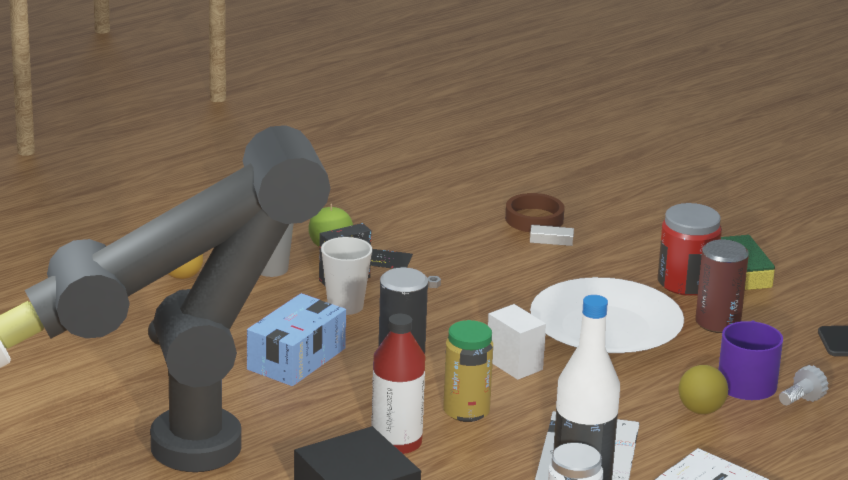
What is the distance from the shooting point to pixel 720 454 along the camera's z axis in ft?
9.794

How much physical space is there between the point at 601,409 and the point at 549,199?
0.886 m

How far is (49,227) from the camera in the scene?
11.478 ft

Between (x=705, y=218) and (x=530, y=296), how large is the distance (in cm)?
28.2

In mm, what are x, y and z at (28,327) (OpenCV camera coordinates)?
(-489, 108, 2809)

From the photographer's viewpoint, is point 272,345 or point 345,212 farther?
point 345,212

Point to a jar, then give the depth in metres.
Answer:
(575, 463), 2.682 metres

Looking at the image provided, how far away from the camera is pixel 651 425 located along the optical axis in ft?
9.986

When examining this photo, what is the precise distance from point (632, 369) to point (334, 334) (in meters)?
0.419

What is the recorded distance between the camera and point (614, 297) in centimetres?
333.8

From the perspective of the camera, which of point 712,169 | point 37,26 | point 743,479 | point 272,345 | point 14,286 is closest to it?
point 743,479

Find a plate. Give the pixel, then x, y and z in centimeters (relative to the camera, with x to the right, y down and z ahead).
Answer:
[626,317], at (29.4, 11.3, 329.7)

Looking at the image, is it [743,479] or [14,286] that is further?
[14,286]

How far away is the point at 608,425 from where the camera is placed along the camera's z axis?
2768 millimetres

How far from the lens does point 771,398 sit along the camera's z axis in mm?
3116

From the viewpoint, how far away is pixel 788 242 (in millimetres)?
3536

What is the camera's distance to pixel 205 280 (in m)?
2.829

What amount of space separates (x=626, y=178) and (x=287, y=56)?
747 mm

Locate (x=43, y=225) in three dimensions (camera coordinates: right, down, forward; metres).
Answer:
(-0.587, -0.022, 3.504)
